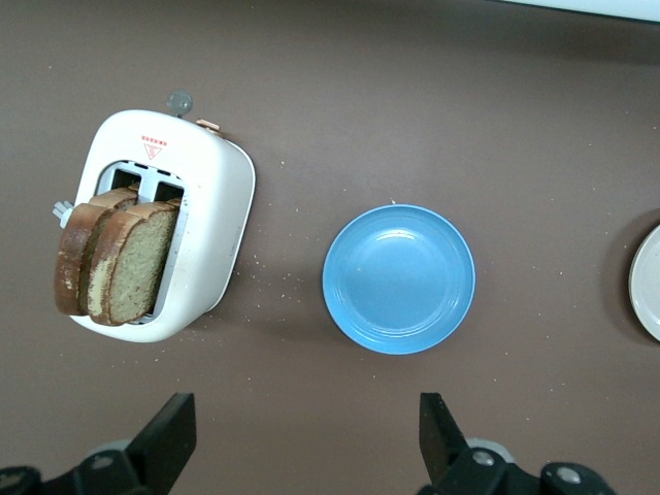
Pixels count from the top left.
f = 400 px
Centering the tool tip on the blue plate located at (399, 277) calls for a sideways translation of 9.8 cm to the right.
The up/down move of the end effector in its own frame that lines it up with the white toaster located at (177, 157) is 13.1 cm up.
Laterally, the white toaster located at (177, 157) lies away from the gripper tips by 13.3 cm to the left.
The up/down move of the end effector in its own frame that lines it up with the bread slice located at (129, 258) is 4.3 cm up.
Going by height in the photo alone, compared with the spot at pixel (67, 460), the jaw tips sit higher.
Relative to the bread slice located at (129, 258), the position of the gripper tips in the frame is lower.
